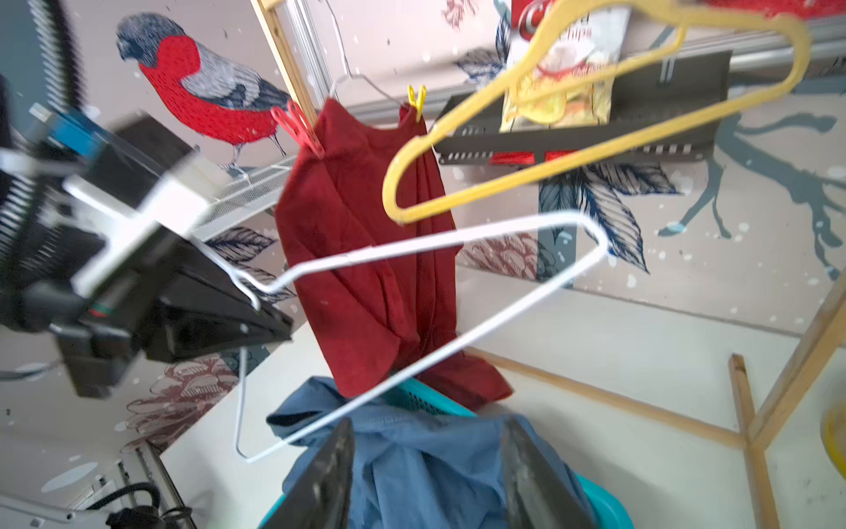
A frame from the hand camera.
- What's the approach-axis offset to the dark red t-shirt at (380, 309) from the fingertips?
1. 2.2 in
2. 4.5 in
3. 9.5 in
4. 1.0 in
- 3
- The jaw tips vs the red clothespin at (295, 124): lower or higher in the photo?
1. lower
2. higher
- 1
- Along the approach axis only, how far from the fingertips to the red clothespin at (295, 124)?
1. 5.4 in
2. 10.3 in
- 2
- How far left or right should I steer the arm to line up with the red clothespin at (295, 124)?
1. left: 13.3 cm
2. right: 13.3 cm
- 1
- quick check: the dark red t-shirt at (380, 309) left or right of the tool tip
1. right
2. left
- 2
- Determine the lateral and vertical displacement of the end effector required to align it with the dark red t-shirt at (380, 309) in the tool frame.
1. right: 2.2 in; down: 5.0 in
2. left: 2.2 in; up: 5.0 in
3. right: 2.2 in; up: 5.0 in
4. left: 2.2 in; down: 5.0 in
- 4
